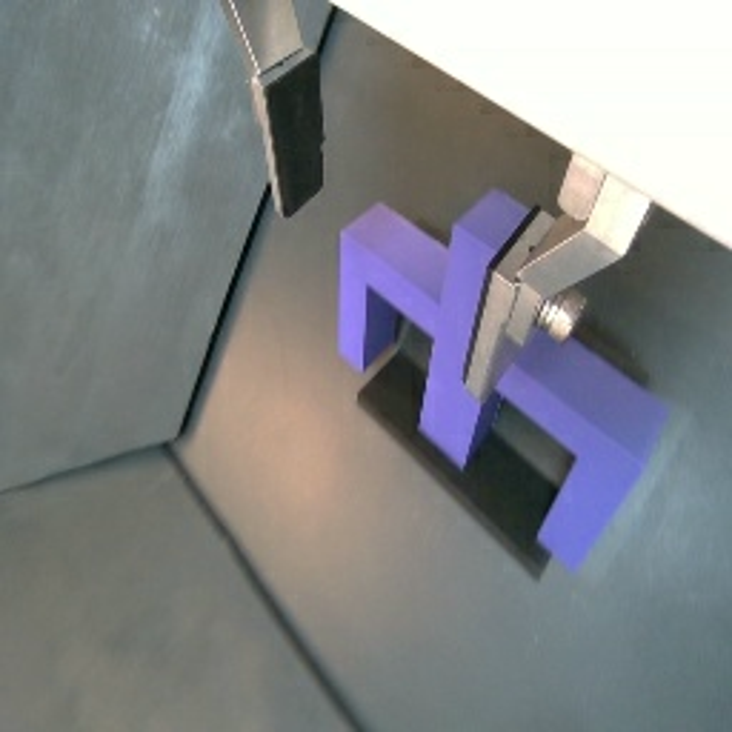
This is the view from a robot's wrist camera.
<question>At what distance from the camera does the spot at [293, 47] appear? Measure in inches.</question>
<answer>5.4</answer>
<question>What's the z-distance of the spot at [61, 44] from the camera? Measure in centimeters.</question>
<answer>30.2</answer>
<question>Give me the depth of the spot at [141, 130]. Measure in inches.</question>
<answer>12.6</answer>
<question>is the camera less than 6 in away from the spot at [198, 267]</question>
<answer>no</answer>
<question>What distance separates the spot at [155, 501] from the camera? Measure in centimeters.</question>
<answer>37.1</answer>
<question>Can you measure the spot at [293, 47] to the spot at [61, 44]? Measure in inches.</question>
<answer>10.3</answer>
